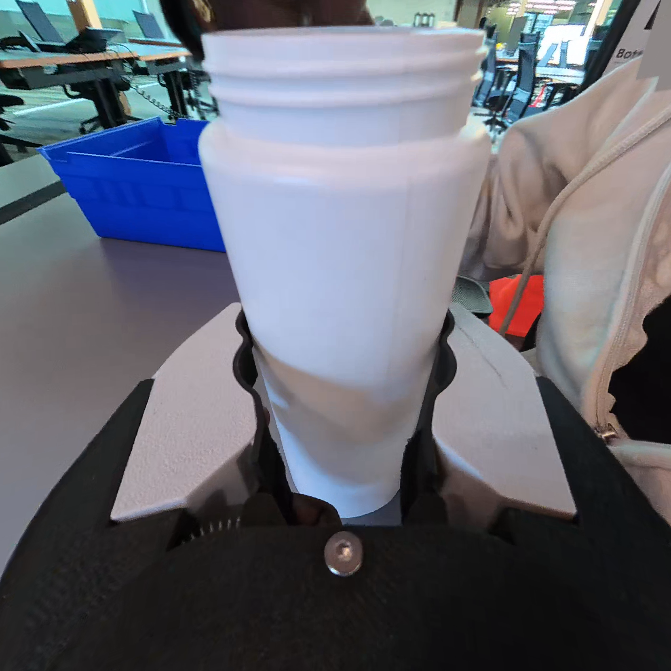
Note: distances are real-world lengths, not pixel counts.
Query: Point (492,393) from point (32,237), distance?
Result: ~556 millimetres
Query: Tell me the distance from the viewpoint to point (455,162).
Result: ~65 millimetres
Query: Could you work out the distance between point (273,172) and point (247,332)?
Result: ~64 millimetres
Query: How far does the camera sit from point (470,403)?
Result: ~79 millimetres
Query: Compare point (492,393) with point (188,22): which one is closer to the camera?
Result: point (492,393)
